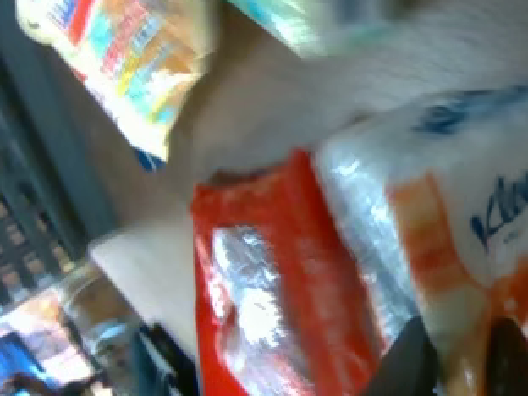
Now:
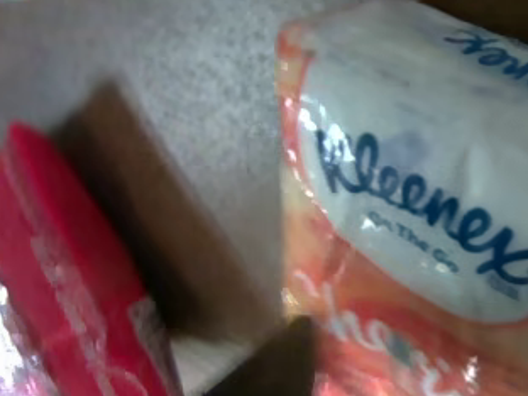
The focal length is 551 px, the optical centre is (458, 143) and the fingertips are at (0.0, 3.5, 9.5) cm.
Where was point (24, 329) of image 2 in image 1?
[286, 310]
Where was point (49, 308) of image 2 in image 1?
[304, 296]
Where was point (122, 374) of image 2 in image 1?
[353, 359]
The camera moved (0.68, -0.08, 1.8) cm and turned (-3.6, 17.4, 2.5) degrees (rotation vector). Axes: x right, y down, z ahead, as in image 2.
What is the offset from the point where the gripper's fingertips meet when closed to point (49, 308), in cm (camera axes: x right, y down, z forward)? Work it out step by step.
Match in image 1: (304, 296)
Lens distortion: too large to triangulate
Estimated depth ≈ 14.4 cm
Right of the camera = (x − centre x) × depth ÷ focal length = (49 − 458) × 14.4 ÷ 551 = -10.7 cm
Down from the camera = (y − centre y) × depth ÷ focal length = (308 − 143) × 14.4 ÷ 551 = 4.3 cm
From the fingertips = (right, down, depth) − fingertips = (-10.7, 4.3, 14.4) − (0.0, 3.5, 9.5) = (-10.7, 0.8, 4.9) cm
Between the fingers? no
